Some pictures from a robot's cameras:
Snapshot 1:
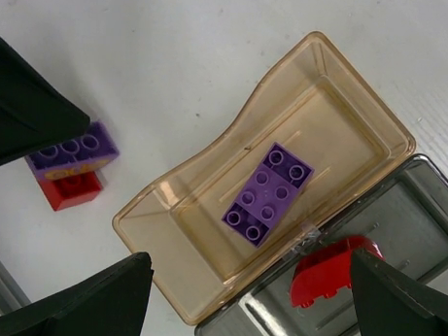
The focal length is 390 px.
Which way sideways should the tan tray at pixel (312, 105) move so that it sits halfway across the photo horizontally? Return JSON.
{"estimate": "left"}
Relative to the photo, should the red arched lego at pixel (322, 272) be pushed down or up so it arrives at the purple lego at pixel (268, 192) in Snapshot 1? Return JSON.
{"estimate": "up"}
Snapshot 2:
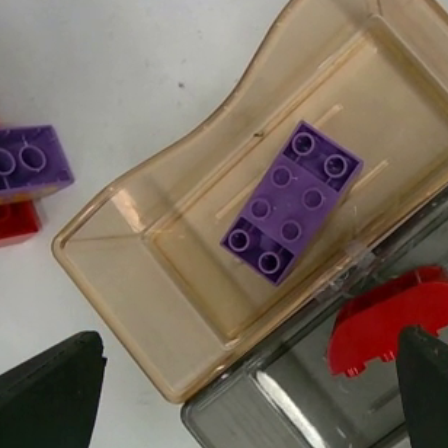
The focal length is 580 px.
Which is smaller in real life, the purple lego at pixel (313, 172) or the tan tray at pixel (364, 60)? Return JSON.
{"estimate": "purple lego"}
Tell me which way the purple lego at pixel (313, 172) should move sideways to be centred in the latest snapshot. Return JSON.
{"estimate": "left"}
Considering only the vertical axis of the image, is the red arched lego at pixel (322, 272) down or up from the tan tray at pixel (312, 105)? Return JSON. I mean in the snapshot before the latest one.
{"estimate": "down"}
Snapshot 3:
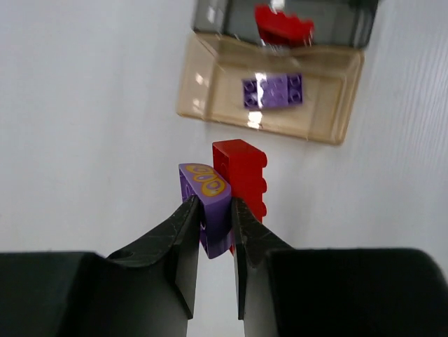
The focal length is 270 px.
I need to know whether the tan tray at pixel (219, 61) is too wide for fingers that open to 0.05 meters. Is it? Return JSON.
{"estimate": true}
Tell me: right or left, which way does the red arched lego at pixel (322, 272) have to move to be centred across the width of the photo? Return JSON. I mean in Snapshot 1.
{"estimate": "left"}
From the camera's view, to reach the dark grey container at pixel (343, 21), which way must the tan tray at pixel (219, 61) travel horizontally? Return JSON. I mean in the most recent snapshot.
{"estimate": "right"}
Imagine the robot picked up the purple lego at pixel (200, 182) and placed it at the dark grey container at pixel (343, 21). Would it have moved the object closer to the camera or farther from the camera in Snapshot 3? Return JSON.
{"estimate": "farther"}
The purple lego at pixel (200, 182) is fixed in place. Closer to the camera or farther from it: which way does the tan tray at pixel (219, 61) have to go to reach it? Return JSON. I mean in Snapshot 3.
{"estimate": "closer"}
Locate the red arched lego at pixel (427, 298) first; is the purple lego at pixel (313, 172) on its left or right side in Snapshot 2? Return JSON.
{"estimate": "left"}
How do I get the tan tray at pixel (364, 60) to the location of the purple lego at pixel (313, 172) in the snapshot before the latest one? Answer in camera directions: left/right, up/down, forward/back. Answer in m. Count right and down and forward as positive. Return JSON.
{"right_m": -0.023, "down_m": 0.050, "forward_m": -0.009}
